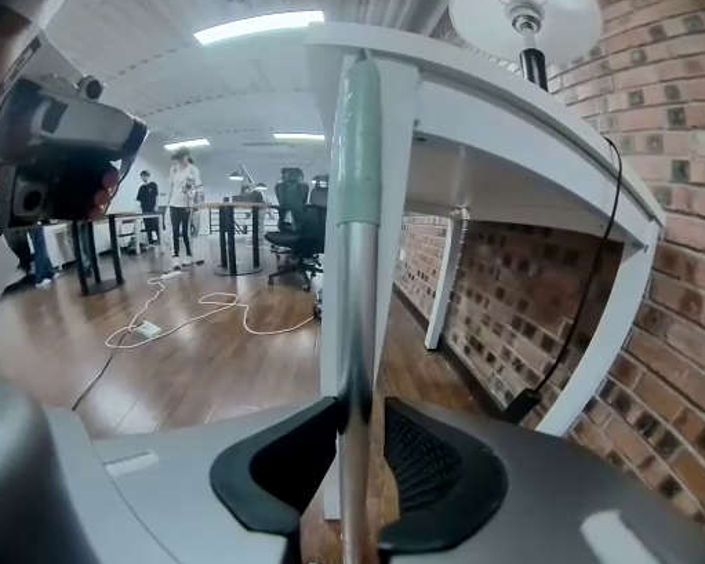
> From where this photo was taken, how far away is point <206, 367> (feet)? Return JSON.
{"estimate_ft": 2.5}
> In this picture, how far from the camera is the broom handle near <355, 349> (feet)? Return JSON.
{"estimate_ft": 0.3}
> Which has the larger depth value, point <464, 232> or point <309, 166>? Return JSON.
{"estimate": "point <309, 166>"}
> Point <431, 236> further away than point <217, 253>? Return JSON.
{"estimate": false}
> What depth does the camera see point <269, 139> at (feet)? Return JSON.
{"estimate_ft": 15.6}
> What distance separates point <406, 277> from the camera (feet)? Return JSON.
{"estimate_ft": 5.5}
